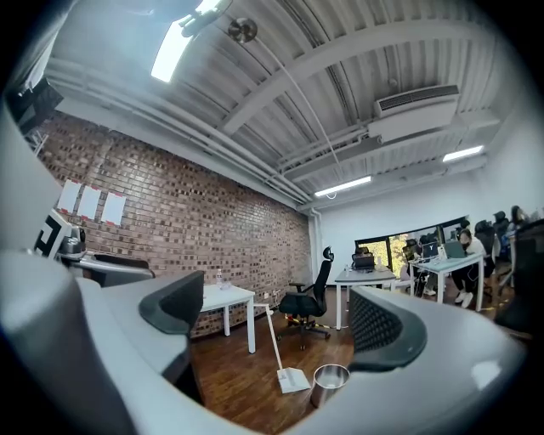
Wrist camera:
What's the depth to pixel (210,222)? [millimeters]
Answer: 1634
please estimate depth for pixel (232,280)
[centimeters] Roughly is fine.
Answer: 169
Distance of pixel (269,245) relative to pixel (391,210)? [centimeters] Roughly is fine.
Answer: 336
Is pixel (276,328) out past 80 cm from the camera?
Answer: yes
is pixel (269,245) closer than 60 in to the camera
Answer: no
